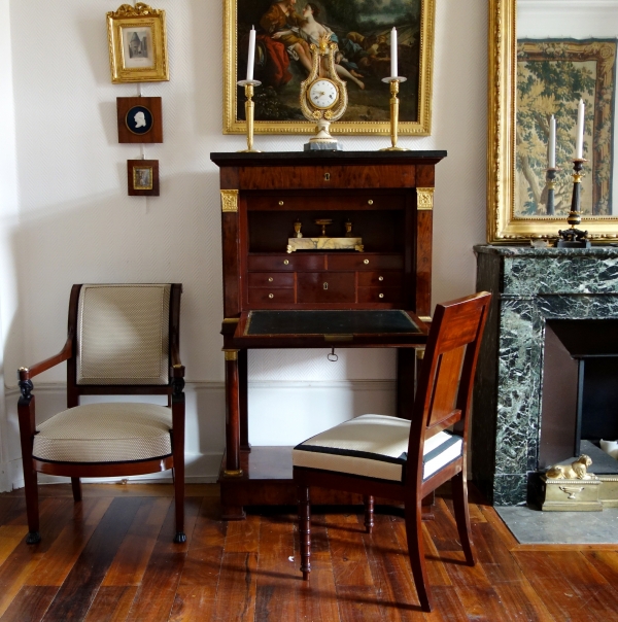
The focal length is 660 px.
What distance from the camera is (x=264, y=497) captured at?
273cm

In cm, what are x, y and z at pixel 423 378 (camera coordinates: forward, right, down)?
(197, 34, 20)

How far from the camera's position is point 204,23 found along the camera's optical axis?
2.92 m

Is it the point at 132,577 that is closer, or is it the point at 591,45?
the point at 132,577

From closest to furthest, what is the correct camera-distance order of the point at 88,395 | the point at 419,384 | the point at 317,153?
the point at 419,384, the point at 317,153, the point at 88,395

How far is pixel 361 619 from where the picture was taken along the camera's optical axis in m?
2.04

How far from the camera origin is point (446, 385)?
2111 mm

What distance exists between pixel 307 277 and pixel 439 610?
1.37 meters

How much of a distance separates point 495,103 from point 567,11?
1.62ft

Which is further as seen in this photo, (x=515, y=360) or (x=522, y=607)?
(x=515, y=360)

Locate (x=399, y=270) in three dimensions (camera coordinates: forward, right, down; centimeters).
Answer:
(281, 38, -17)

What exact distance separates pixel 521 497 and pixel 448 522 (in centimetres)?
38

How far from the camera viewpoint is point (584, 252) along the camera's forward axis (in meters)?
2.67

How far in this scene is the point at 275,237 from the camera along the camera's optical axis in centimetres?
298

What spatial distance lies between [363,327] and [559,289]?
91 cm

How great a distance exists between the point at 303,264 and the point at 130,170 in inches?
36.0

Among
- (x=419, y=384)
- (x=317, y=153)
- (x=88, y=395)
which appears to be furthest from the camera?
(x=88, y=395)

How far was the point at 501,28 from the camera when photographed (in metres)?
2.86

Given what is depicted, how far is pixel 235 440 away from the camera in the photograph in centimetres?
268

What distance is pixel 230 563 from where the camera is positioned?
2.38m

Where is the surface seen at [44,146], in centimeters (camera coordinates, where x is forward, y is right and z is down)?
(298, -120, -74)

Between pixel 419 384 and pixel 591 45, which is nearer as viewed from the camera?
pixel 419 384

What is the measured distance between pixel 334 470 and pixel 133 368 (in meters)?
1.13
